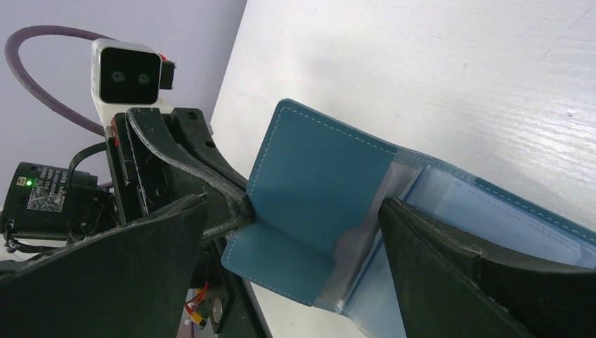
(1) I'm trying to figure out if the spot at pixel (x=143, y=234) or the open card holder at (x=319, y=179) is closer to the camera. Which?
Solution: spot at pixel (x=143, y=234)
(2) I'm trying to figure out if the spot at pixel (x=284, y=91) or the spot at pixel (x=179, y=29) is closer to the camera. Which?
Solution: spot at pixel (x=284, y=91)
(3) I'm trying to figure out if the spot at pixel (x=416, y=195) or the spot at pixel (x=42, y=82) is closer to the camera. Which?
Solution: spot at pixel (x=416, y=195)
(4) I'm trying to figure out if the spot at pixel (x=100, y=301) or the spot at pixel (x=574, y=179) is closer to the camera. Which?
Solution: spot at pixel (x=100, y=301)
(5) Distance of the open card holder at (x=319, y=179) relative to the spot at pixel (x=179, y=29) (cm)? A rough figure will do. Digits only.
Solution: 57
